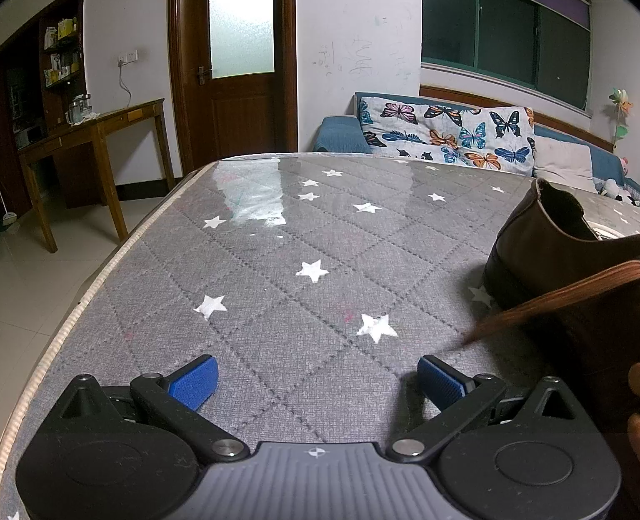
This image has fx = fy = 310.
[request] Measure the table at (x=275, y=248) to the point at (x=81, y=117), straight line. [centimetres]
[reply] 217
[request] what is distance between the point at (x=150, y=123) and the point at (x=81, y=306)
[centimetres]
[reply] 221
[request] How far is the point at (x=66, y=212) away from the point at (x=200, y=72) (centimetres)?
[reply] 172
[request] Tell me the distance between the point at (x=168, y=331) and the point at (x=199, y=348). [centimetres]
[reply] 3
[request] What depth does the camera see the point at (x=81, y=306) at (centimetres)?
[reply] 19
